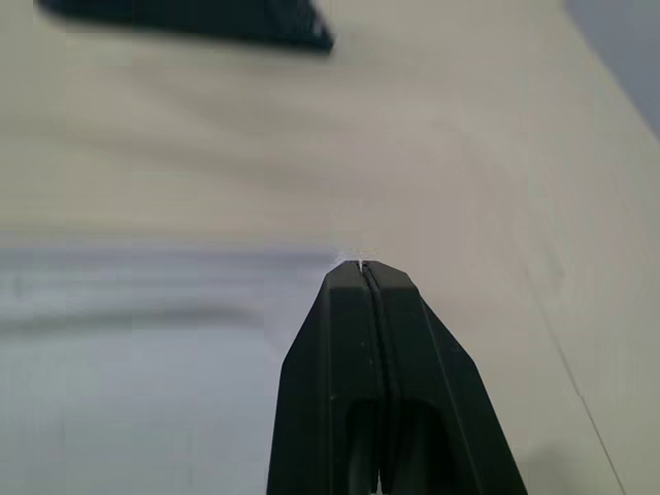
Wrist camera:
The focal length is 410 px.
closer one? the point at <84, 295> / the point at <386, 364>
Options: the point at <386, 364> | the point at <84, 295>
the point at <386, 364>

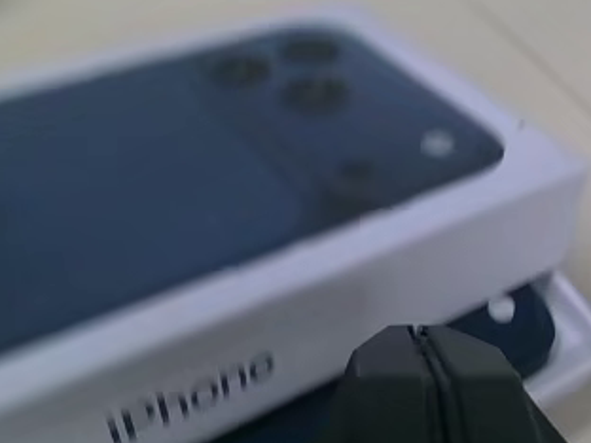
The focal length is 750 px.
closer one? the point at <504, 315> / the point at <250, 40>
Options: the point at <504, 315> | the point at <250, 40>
the point at <504, 315>

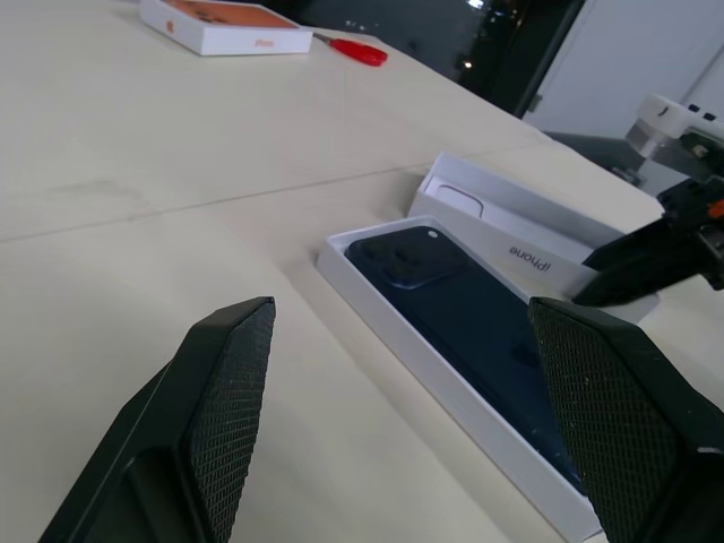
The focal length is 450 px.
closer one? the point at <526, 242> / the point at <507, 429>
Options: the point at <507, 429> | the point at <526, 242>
the point at <507, 429>

